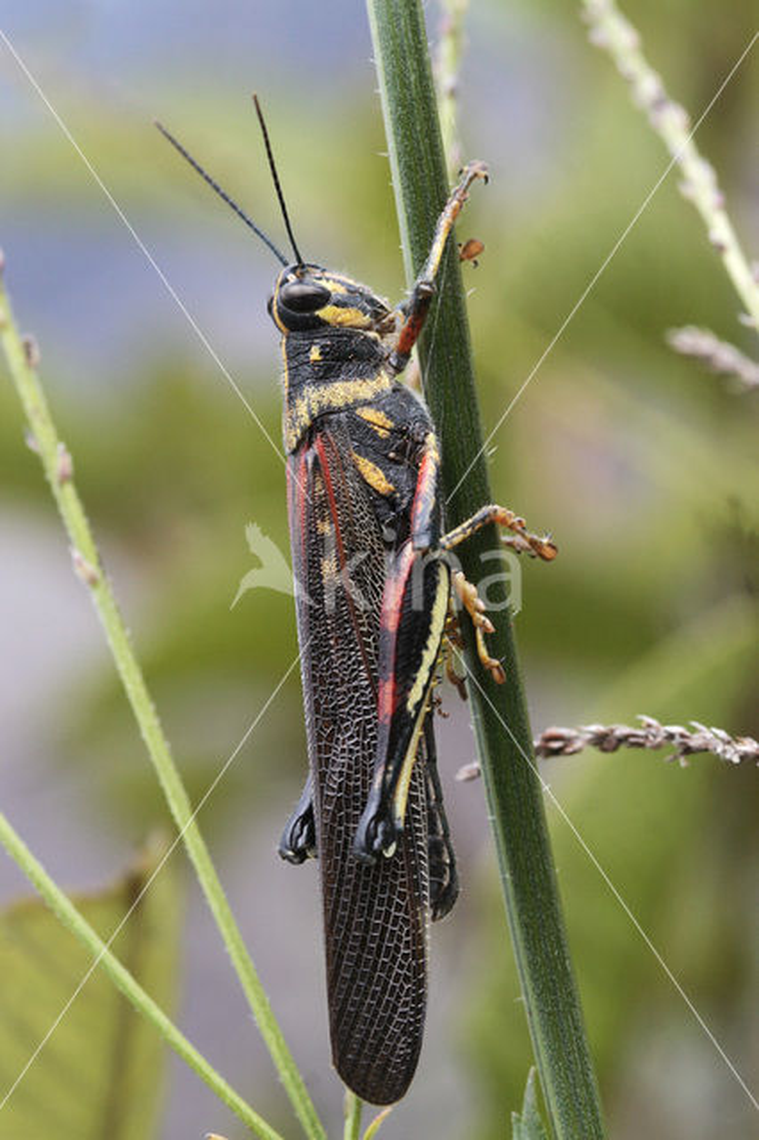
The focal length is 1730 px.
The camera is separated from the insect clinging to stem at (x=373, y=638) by 13.6 centimeters.
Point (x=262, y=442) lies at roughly 17.6 centimeters from the camera.
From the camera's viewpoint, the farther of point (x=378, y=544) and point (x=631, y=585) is point (x=631, y=585).
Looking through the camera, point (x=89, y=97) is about 17.7 centimeters away.
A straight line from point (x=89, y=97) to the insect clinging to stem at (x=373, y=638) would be 7.4 centimeters long.
